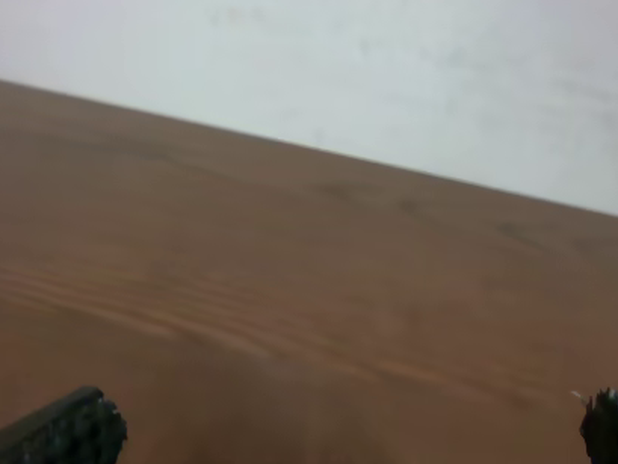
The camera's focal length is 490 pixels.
Query: Find out if the point at x=541, y=411 is farther than 20 centimetres from the camera
Result: yep
Query: Is the point at x=24, y=92 nearer to the camera than the point at x=257, y=383, or the other way round?
Result: The point at x=257, y=383 is nearer.
Query: Is the point at x=179, y=183 less than 20 centimetres from the camera?
Result: nope
Query: The point at x=123, y=312 — depth?
Result: Approximately 33.7 centimetres.
